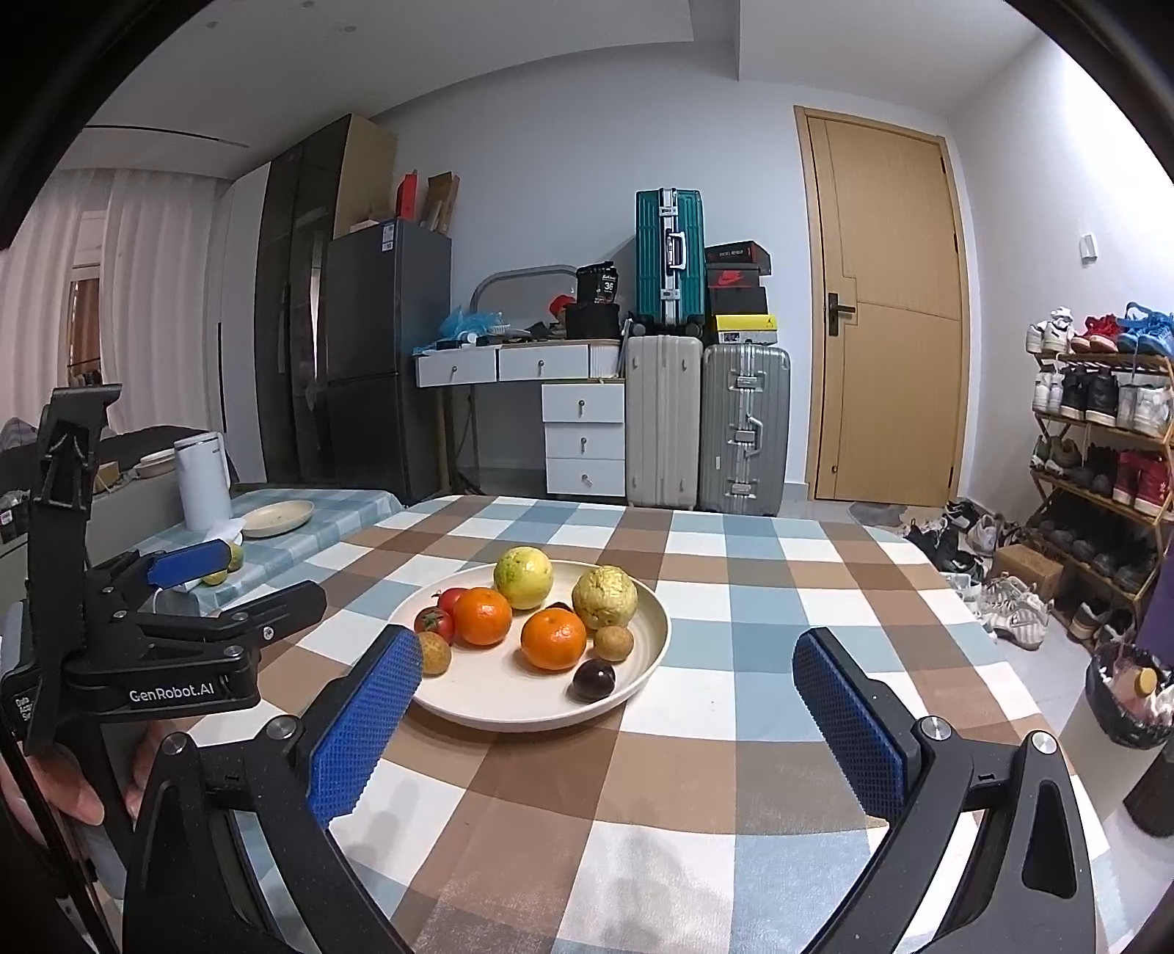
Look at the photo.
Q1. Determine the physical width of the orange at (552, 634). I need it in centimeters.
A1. 4.1 centimetres.

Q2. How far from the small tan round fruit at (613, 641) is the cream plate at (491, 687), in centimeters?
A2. 8.3 centimetres.

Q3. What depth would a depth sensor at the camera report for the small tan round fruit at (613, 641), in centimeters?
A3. 27.6 centimetres.

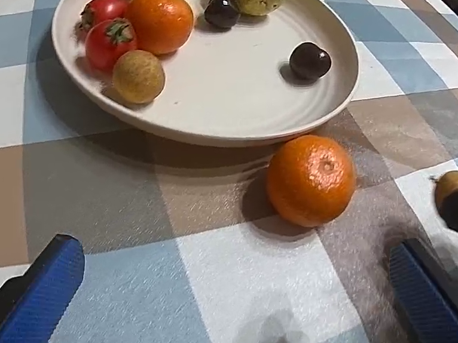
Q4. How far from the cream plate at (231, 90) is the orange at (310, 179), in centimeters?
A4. 8.7 centimetres.

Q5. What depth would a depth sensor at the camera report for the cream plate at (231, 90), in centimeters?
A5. 21.6 centimetres.

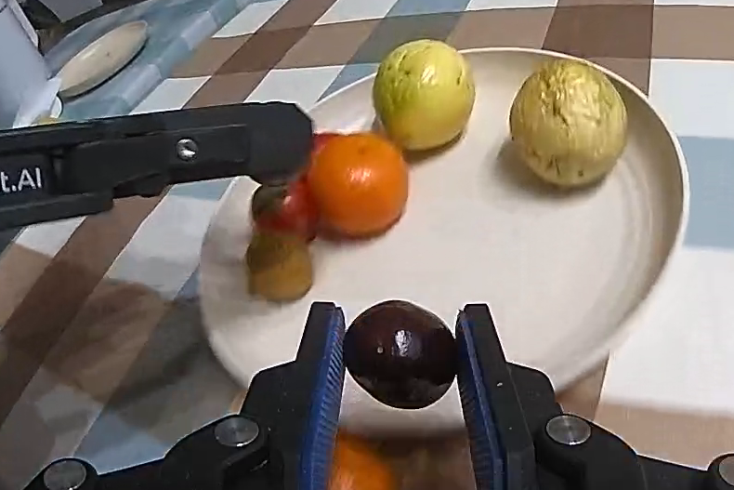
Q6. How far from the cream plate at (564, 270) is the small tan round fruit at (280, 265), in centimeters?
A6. 10.6 centimetres.

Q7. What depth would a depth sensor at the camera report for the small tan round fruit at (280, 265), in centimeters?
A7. 21.4 centimetres.

